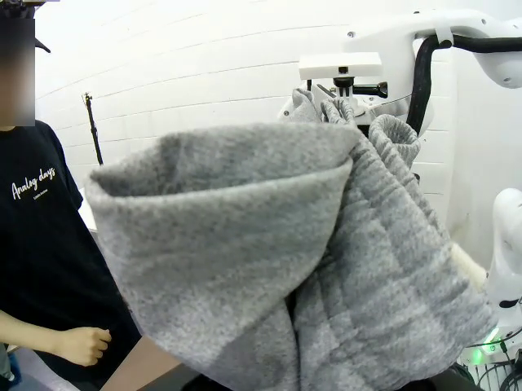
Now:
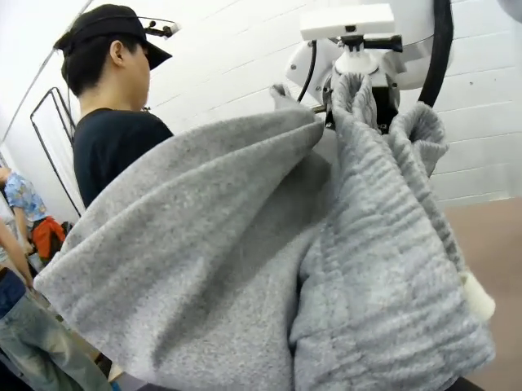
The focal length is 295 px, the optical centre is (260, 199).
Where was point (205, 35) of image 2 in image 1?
[152, 43]
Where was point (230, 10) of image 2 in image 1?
[180, 26]
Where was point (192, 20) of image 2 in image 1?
[146, 27]
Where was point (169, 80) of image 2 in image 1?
[112, 77]
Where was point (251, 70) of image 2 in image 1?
[184, 86]
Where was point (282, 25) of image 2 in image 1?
[221, 51]
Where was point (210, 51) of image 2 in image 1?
[153, 60]
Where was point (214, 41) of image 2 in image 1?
[159, 51]
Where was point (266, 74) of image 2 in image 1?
[195, 93]
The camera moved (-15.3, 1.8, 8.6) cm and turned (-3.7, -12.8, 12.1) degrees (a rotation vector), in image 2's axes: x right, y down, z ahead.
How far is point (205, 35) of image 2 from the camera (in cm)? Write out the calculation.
In image 1: (152, 43)
Lens distortion: too large to triangulate
Depth by eye ≈ 128.5 cm
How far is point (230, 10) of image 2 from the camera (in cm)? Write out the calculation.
In image 1: (180, 26)
Lens distortion: too large to triangulate
Depth by eye ≈ 116.9 cm
